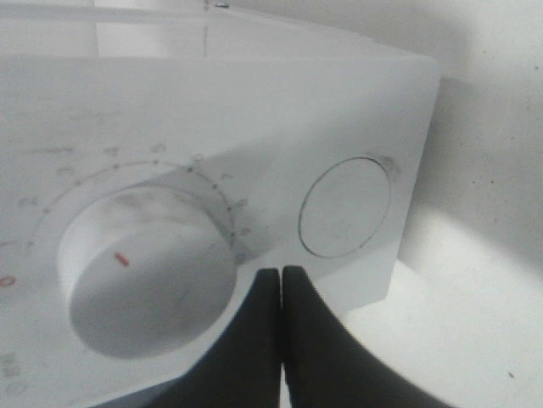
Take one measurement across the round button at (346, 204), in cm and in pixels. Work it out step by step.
Real size ≈ 3.5 cm
Edge pixels: (316, 255), (373, 160)
Size in pixels = √((373 - 316)² + (255 - 160)²) = 111 px
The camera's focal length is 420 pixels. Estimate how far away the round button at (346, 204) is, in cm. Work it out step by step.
Depth = focal length · real size / size in pixels = 420 · 3.5 / 111 = 13.2 cm
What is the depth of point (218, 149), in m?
0.102
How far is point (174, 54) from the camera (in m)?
0.093
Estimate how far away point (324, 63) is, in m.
0.107
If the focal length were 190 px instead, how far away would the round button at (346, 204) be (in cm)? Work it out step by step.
Depth = focal length · real size / size in pixels = 190 · 3.5 / 111 = 6.0 cm
